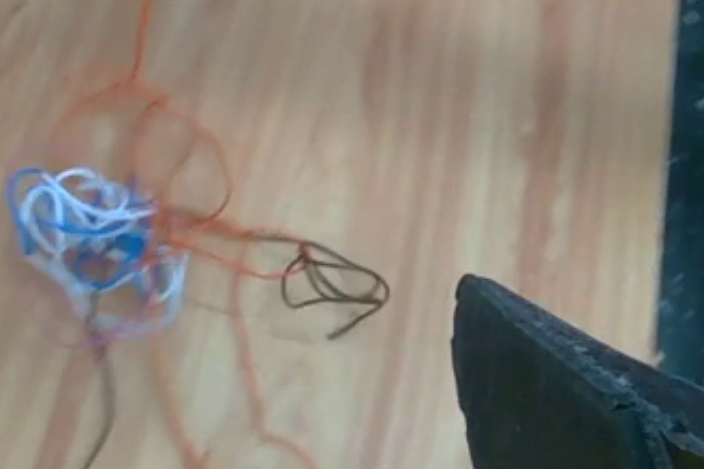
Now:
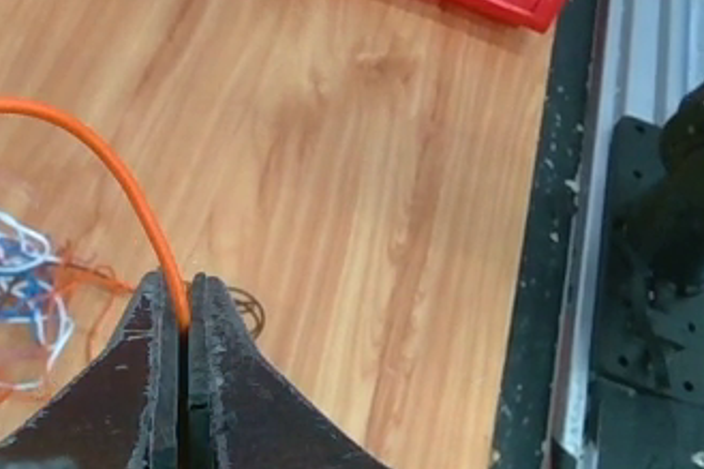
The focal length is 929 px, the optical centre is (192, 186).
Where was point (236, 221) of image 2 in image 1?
[343, 131]
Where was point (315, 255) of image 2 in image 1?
[435, 158]
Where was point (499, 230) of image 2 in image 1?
[641, 104]
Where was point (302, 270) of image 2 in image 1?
[422, 177]
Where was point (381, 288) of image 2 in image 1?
[513, 186]
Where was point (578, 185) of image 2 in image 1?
out of view
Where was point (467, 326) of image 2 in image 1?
[614, 219]
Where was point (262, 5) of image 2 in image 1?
out of view
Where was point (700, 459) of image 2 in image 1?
out of view
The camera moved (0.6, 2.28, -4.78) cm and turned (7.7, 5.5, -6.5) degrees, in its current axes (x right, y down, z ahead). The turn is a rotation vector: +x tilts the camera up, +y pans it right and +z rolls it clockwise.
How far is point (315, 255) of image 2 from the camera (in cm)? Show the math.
Match in image 1: (435, 158)
Lens distortion: small
Without the rotation = (435, 158) rotated by (-7.7, -5.5, 6.5) degrees = (338, 305)
Disparity in y = 305 − 255 = 50 px
Pixels from centre = 305 − 186 = 119 px
Depth = (focal length × move down − pixels from centre × move ahead) / disparity = (929 × 2.28 − 119 × (-4.78)) / 50 = (2118.12 − (-568.82)) / 50 = 2686.94 / 50 = 53.7 cm
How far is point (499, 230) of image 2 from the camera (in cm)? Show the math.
Match in image 1: (641, 104)
Lens distortion: small
Without the rotation = (641, 104) rotated by (-7.7, -5.5, 6.5) degrees = (535, 274)
Disparity in y = 274 − 230 = 44 px
Pixels from centre = 274 − 186 = 88 px
Depth = (focal length × move down − pixels from centre × move ahead) / disparity = (929 × 2.28 − 88 × (-4.78)) / 44 = (2118.12 − (-420.64)) / 44 = 2538.76 / 44 = 57.7 cm
